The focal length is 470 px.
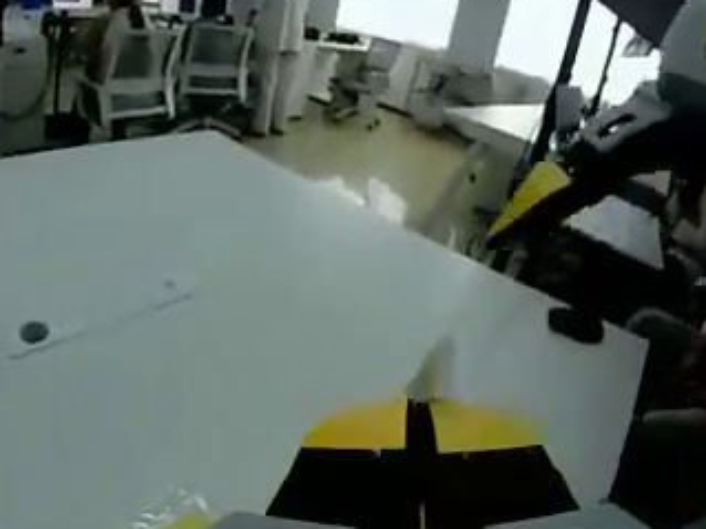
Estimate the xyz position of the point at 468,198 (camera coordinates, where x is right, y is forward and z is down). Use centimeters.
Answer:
(89.0, 353.1, -50.7)

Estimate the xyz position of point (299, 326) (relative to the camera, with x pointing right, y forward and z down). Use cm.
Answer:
(-7.1, 62.2, 8.4)

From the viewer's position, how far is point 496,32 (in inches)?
173.38

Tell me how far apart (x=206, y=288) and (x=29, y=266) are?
28.0 cm

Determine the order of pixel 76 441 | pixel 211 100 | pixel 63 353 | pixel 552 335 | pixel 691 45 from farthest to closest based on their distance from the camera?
1. pixel 211 100
2. pixel 552 335
3. pixel 63 353
4. pixel 76 441
5. pixel 691 45

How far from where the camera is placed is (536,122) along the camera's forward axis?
7.903 ft

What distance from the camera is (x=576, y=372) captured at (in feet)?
2.012

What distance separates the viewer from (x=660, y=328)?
3.523ft

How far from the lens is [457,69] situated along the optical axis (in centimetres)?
457.3

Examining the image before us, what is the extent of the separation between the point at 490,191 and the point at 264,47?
2.116 meters

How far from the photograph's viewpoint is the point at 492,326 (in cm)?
69.3

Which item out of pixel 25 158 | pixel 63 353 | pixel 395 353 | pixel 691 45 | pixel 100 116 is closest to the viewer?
pixel 691 45

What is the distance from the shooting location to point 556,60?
4.147m

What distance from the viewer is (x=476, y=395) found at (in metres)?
0.557

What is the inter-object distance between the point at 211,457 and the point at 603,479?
1.366 ft

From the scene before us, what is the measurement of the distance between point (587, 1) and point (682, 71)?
827 millimetres

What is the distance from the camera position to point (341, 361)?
1.889 ft

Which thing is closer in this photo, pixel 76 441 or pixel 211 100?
pixel 76 441

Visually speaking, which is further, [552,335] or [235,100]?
[235,100]

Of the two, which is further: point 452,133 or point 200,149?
point 452,133

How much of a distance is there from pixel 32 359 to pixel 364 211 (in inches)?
27.97

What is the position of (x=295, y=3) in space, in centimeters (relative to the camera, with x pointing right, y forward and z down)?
(-49.5, 317.1, -196.1)

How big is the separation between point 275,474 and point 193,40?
123.24 inches
